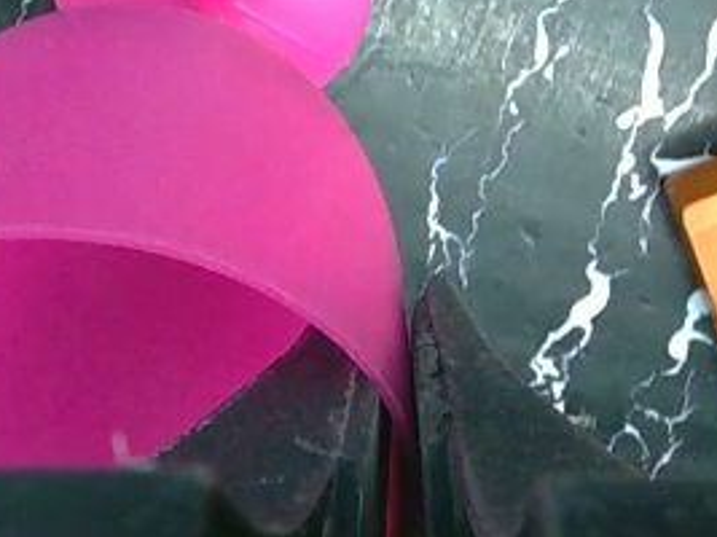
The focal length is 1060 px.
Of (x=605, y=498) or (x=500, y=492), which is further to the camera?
(x=500, y=492)

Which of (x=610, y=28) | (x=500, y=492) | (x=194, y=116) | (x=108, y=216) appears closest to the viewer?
(x=500, y=492)

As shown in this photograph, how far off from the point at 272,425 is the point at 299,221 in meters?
0.03

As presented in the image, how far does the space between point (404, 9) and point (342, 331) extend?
0.18 meters

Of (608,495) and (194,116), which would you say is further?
(194,116)

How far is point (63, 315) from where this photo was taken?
16.3 cm

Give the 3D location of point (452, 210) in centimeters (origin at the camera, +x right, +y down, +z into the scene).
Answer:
(2.7, -1.6, 29.5)

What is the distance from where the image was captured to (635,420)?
1.097 feet

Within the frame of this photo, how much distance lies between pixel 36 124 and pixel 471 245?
0.662 ft

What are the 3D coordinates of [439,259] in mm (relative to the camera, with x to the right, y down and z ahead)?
(23, -3, 304)

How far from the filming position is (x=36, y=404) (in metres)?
0.16

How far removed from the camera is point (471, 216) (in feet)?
0.97

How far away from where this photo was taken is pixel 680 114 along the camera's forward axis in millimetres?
281

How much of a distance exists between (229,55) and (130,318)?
1.95 inches

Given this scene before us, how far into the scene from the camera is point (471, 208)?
0.29 meters

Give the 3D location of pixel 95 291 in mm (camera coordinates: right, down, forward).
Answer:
(-40, 3, 166)

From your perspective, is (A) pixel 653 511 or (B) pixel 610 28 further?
(B) pixel 610 28

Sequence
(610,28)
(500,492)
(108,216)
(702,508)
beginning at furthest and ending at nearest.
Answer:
1. (610,28)
2. (108,216)
3. (500,492)
4. (702,508)

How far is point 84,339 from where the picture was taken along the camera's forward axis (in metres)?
0.16

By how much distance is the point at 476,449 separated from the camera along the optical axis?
0.09 meters

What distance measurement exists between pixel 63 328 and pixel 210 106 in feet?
0.18

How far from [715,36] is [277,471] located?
0.742ft

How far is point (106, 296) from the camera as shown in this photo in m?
0.17
